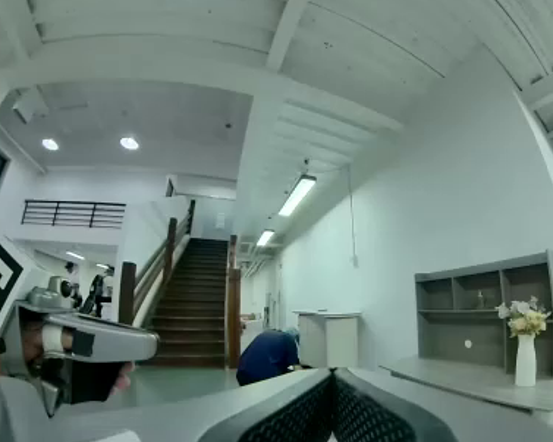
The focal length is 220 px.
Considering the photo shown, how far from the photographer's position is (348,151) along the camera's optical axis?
8.429ft

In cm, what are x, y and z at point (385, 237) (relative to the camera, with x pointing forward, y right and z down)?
(186.3, 99.0, 12.8)

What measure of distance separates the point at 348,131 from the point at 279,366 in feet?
7.68

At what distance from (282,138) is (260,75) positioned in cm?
98.6

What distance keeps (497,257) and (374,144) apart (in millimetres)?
1759

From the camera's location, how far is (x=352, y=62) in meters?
1.51

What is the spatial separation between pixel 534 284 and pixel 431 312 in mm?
647

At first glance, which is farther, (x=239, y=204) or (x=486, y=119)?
(x=239, y=204)

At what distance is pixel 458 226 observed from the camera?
1.12m

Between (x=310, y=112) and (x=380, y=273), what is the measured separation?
1.69 meters

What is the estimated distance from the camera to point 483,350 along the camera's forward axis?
0.75 metres

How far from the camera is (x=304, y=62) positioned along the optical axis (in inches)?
62.04

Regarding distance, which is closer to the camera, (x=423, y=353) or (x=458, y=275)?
(x=458, y=275)

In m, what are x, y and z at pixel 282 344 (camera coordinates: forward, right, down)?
(1.620, 0.013, 0.985)

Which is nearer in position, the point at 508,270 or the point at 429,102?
the point at 508,270

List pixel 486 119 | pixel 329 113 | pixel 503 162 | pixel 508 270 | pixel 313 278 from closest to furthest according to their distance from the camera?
1. pixel 508 270
2. pixel 503 162
3. pixel 486 119
4. pixel 329 113
5. pixel 313 278

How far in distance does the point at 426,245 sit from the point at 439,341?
70.6 cm

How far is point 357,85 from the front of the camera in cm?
169.9

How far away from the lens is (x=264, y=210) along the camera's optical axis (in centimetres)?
439.7

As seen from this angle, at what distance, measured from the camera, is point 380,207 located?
1.99 meters

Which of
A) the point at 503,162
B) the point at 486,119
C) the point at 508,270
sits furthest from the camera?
the point at 486,119

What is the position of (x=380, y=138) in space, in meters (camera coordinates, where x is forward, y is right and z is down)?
(2.147, 1.055, -0.910)

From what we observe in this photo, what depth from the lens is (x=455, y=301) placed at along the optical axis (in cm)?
93.4
